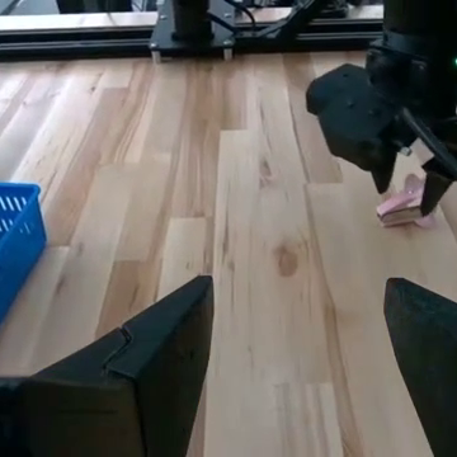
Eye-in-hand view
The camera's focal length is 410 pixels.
Operator: side-to-side offset of the blue basket at 0,202 from fingertips
Measure in centimetres. Reply in plain English.
Robot: The horizontal offset in the image from the tool tip to the blue basket at 0,202 is 24.2 centimetres to the left.
Operator: What's the distance from my viewpoint to the blue basket at 0,202? Measure in centimetres. Reply in plain English.
Robot: The camera is separated from the blue basket at 0,202 by 35.8 centimetres.
